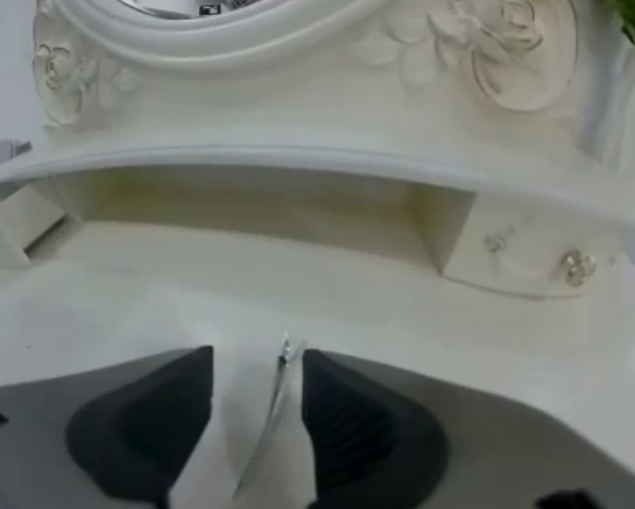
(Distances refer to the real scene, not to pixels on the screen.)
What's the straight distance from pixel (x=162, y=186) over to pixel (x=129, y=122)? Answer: 96 millimetres.
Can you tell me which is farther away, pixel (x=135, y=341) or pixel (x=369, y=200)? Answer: Pixel (x=369, y=200).
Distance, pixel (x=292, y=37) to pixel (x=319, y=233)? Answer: 169 millimetres.
